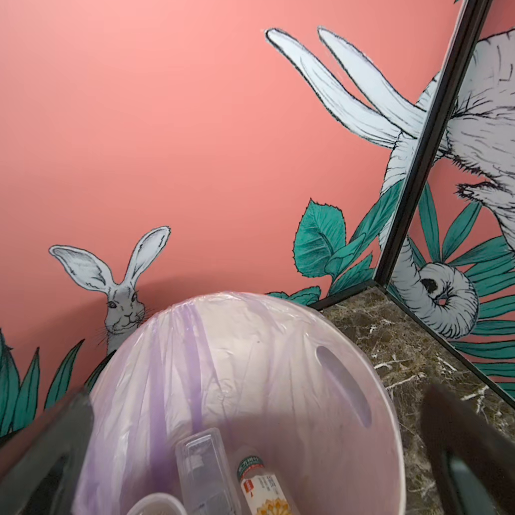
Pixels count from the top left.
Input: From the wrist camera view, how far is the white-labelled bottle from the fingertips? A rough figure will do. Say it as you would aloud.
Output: Forty-four centimetres
